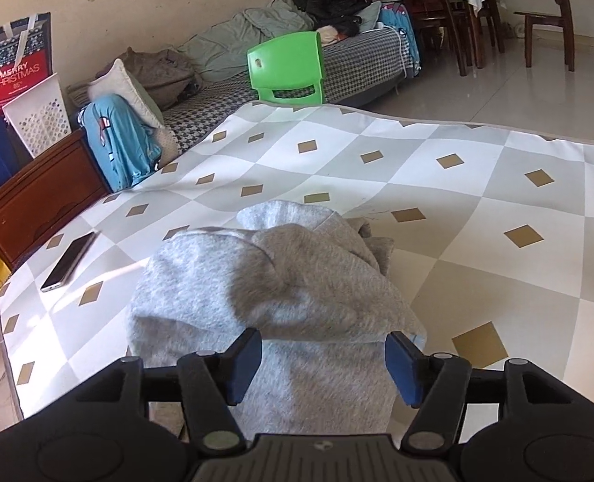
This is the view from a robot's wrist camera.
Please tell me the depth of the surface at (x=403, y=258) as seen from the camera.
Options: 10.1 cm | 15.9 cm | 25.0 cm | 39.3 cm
39.3 cm
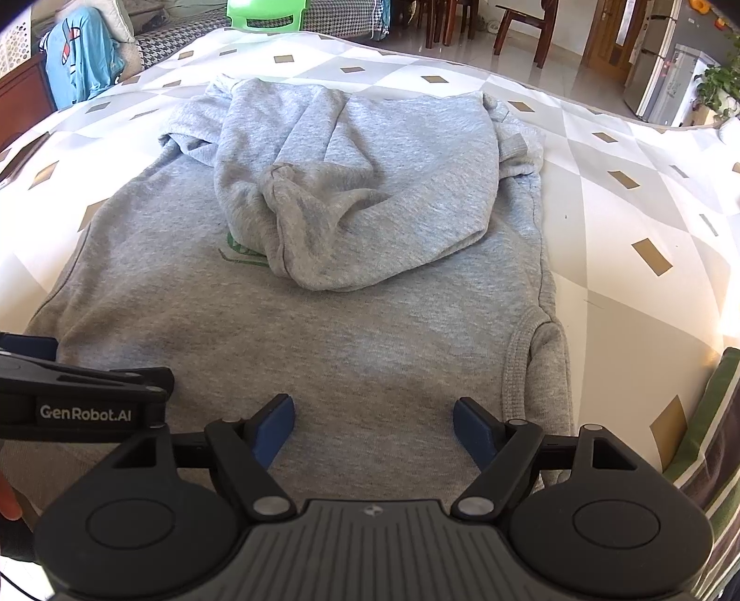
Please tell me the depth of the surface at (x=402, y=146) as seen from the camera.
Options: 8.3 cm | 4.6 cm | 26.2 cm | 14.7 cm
26.2 cm
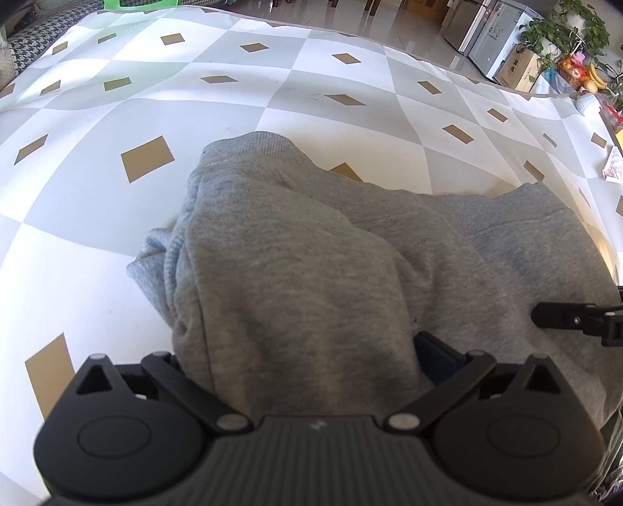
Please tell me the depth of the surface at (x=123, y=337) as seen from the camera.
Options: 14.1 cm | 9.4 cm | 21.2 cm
14.1 cm
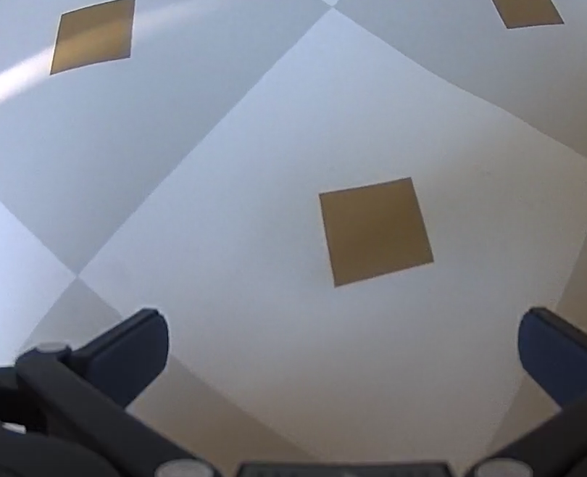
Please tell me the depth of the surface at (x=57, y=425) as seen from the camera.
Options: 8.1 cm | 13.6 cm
8.1 cm
